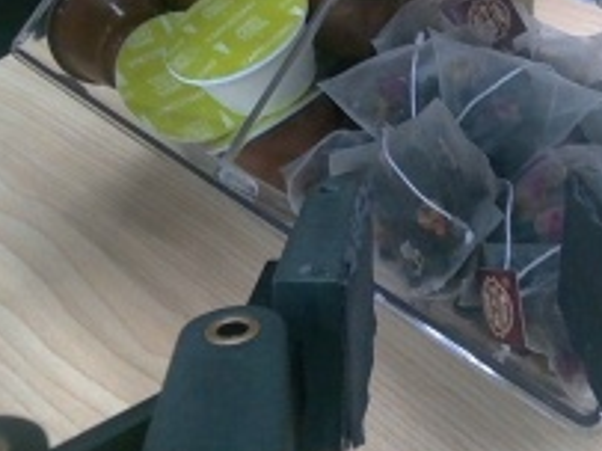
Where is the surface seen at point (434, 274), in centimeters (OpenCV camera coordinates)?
(3.7, 1.3, 17.4)

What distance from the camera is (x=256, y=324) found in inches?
2.88

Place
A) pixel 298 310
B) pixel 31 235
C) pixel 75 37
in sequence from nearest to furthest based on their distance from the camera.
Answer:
pixel 298 310 → pixel 75 37 → pixel 31 235

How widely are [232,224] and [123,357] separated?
0.071m

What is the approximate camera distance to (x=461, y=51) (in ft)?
0.634

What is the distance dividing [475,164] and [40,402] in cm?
18.4

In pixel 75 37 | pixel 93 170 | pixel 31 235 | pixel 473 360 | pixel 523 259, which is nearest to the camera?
pixel 473 360

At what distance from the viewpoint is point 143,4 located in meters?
0.273

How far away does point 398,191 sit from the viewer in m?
0.177

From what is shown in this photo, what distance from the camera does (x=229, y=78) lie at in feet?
0.689

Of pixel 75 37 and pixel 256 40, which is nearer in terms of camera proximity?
pixel 256 40

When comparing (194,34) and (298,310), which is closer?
(298,310)

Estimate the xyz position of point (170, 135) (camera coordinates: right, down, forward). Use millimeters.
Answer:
(-44, -32, 236)

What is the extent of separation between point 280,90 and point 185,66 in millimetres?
33

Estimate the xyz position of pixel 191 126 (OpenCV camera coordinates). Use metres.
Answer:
(-0.036, -0.034, 0.230)

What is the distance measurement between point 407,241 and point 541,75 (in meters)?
0.064

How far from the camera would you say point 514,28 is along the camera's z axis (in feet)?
0.701

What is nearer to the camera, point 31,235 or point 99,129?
point 31,235

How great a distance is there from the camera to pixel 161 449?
0.190 ft

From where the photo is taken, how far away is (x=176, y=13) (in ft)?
0.841

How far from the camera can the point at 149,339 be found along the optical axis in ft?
0.866

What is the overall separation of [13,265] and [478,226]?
221 millimetres

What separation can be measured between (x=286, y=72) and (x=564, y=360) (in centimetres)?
11.9
